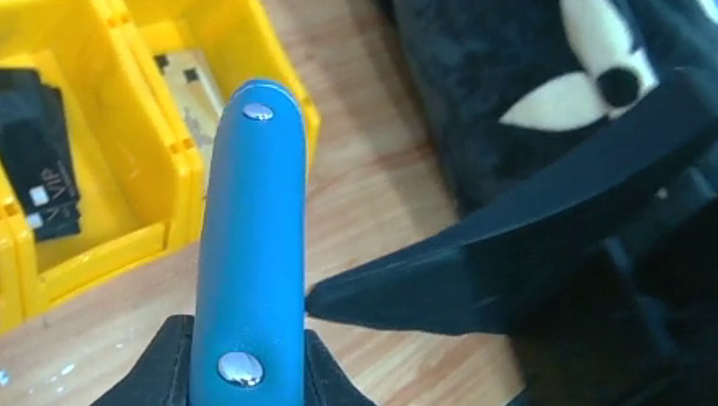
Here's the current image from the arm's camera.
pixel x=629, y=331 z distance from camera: 20.1 cm.
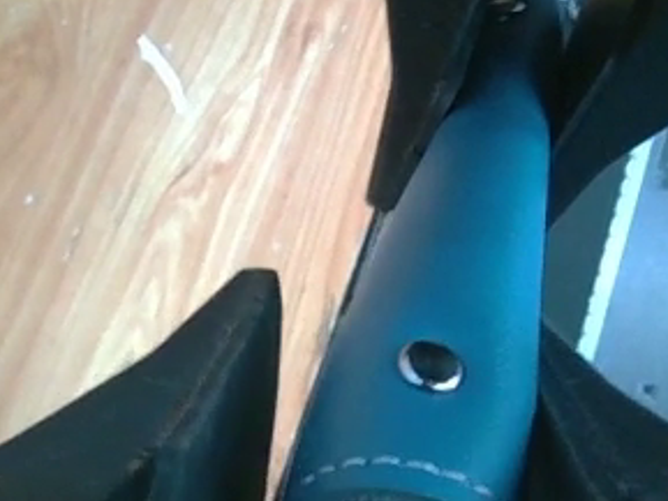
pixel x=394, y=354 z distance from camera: 10.0 cm.
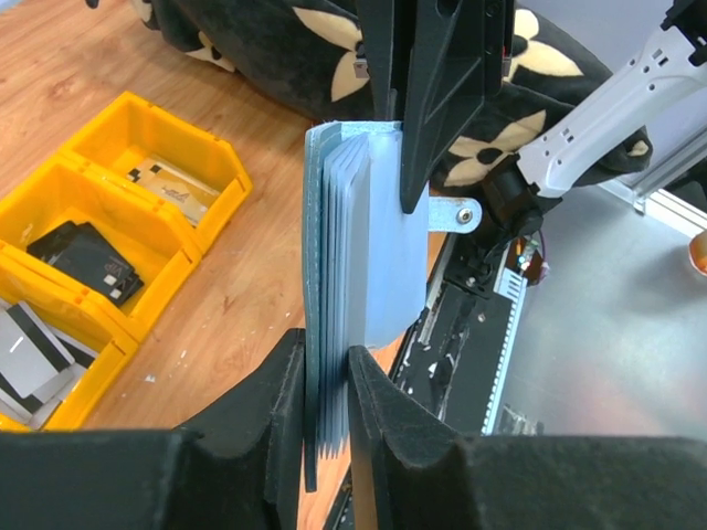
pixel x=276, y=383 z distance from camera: 9.4 cm.
